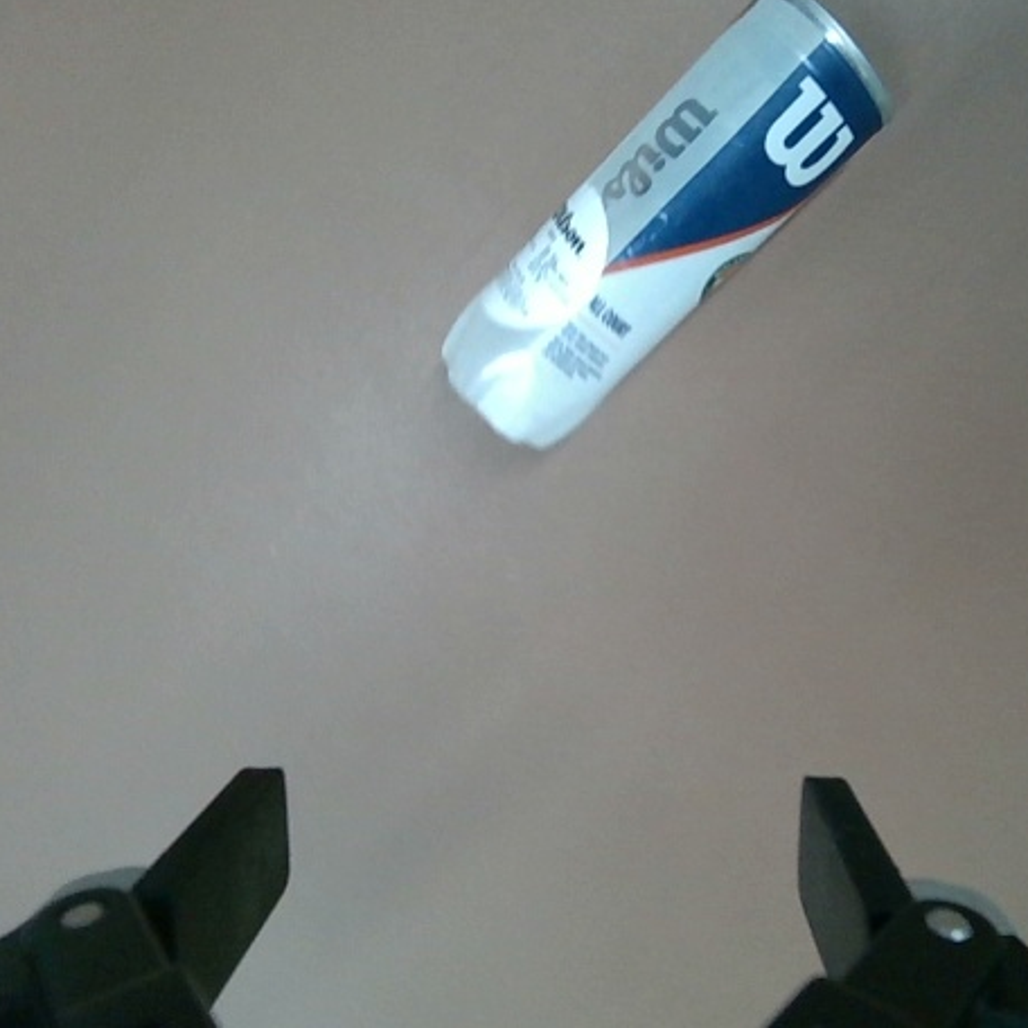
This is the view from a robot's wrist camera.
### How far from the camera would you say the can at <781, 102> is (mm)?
333 millimetres.

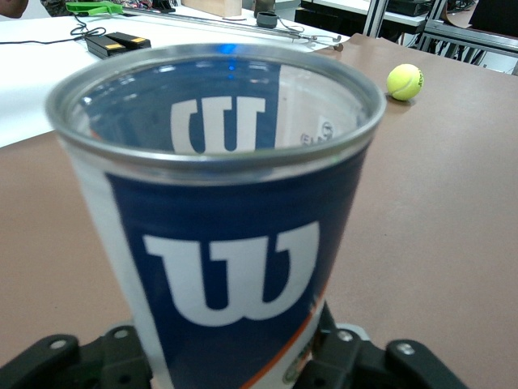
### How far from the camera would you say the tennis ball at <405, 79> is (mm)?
615 millimetres.

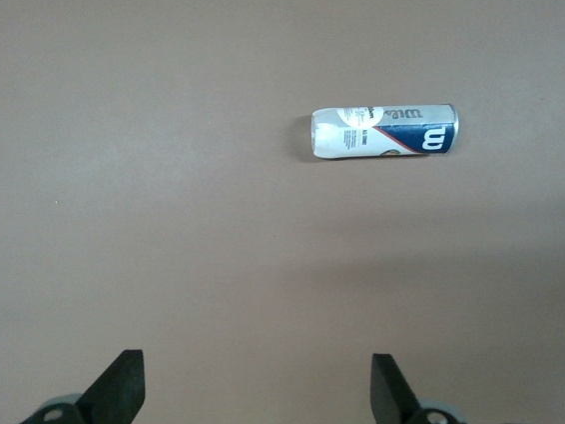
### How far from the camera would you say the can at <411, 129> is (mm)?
568 millimetres.

